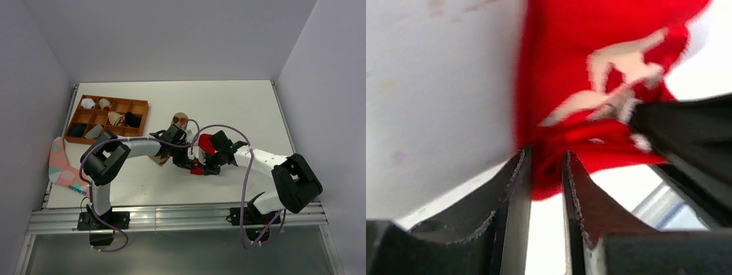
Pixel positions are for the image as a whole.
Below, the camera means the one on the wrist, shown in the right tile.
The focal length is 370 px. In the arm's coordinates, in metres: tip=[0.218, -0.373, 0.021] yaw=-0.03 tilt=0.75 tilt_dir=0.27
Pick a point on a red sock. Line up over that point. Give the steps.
Red sock: pixel (611, 6)
Spot straight below the gripper: (546, 157)
Offset right in the picture: about 0.026 m
Offset up in the picture: about 0.057 m
Picture right, in the arm's axes = (cos(yaw), sin(yaw)) = (cos(-0.03), sin(-0.03)) = (1.000, -0.030)
Picture up, in the arm's axes = (-sin(yaw), cos(yaw)) = (0.030, 1.000)
Move = offset right * picture right + offset up * picture up = 0.026 * (1.000, -0.030) + 0.057 * (0.030, 1.000) = (0.028, 0.056) m
New position = tip + move = (0.218, -0.373) + (0.028, 0.056) = (0.246, -0.317) m
Distance to move = sqrt(0.028^2 + 0.056^2) = 0.063 m
Already lined up (within 0.02 m)? 0.063 >= 0.02, so no
